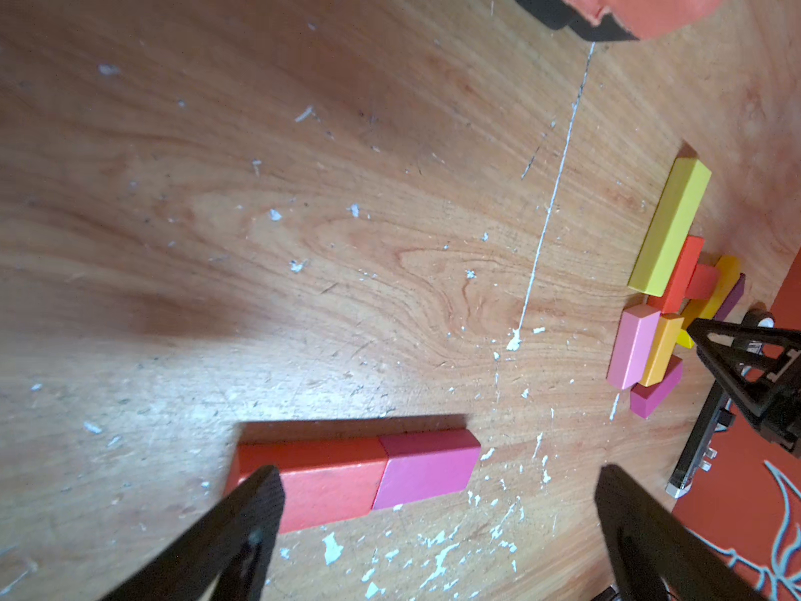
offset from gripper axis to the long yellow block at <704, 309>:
24.6 cm right, 6.7 cm down.
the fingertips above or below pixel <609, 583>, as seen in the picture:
Above.
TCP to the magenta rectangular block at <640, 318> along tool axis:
15.0 cm.
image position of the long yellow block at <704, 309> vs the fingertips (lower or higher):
Higher.
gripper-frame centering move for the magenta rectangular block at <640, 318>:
14.9 cm right, 4.1 cm down.
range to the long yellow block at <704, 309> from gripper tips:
32.9 cm.
